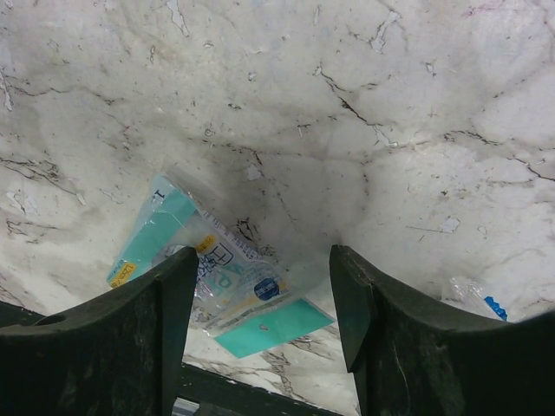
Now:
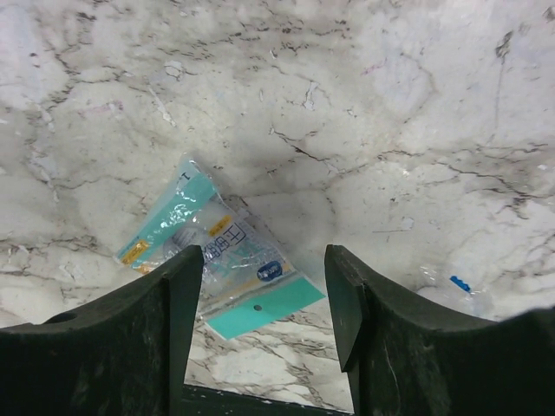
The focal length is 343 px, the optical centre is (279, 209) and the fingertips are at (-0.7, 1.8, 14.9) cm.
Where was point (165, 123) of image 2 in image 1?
[174, 28]
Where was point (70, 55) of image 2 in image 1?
out of view
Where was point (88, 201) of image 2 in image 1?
[54, 117]
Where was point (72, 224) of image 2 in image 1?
[28, 143]
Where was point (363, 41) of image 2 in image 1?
out of view
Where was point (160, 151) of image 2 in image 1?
[161, 68]
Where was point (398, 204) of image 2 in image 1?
[448, 199]
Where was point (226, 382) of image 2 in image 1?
[191, 356]
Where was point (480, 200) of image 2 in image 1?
[548, 215]
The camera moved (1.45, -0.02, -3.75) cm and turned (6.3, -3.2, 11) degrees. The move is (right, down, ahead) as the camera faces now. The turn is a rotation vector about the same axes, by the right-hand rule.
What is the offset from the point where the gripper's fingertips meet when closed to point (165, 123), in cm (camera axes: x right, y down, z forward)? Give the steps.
Same point in image 1: (174, 28)
Lens distortion: small
With the camera's turn undone = (174, 28) rotated by (-6.3, 3.2, -11) degrees = (172, 96)
Shift in y = 96 - 123 = -27 px
Pixels from centre = 96 - 209 = -113 px
Depth = (focal length * move down - pixels from centre * move ahead) / shift = (343 * (-0.02) - (-113) * (-3.75)) / (-27) = (-6.86 - 423.75) / (-27) = -430.61 / (-27) = 15.9 cm
Right of the camera = (x - centre x) * depth / focal length = (165 - 279) * 15.9 / 343 = -5.3 cm
Down from the camera = (y - centre y) * depth / focal length = (123 - 209) * 15.9 / 343 = -4.0 cm
From the fingertips = (right, down, depth) - fingertips = (-5.3, -4.0, 15.9) - (-0.7, 1.8, 14.9) = (-4.6, -5.8, 1.0) cm
Would closing now pinch that exact spot? no
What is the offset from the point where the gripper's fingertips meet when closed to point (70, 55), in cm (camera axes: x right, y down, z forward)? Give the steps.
Same point in image 1: out of view, so can't triangulate
Estimated depth ~ 14.3 cm
Right of the camera ~ -8.8 cm
Down from the camera ~ -6.6 cm
From the fingertips = (right, down, depth) - fingertips = (-8.8, -6.6, 14.3) - (-0.7, 1.8, 14.9) = (-8.1, -8.4, -0.6) cm
Would closing now pinch that exact spot? no
